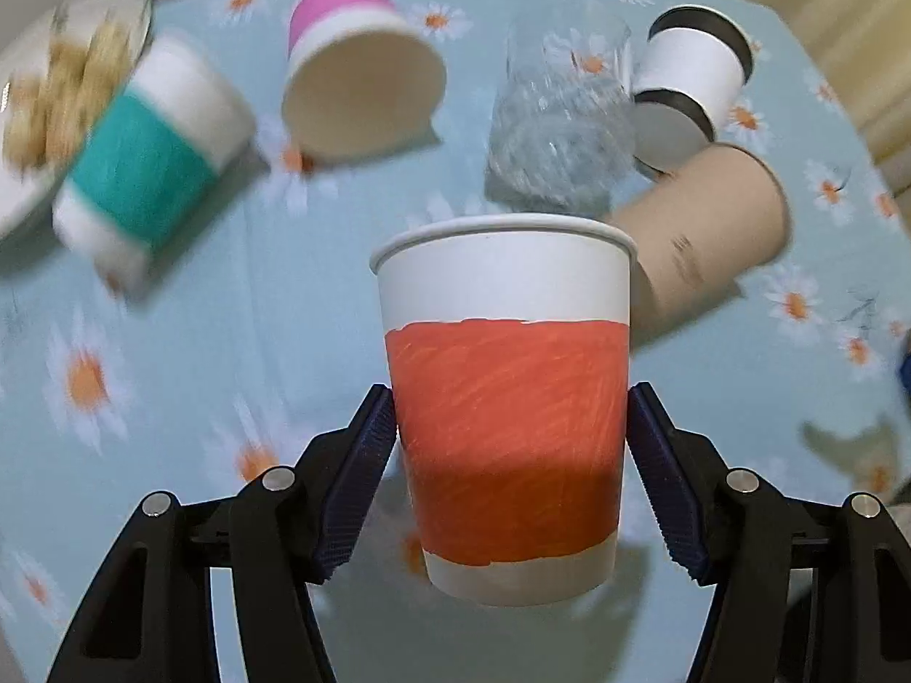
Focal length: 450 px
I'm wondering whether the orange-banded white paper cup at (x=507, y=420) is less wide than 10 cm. yes
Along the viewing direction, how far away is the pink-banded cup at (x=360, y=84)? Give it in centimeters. about 16.8 cm
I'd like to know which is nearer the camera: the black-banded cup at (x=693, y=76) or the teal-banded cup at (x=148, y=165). the teal-banded cup
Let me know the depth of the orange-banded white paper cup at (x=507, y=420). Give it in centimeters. about 9.2 cm
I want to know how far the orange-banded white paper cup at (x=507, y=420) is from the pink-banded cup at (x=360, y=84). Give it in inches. about 5.9 in
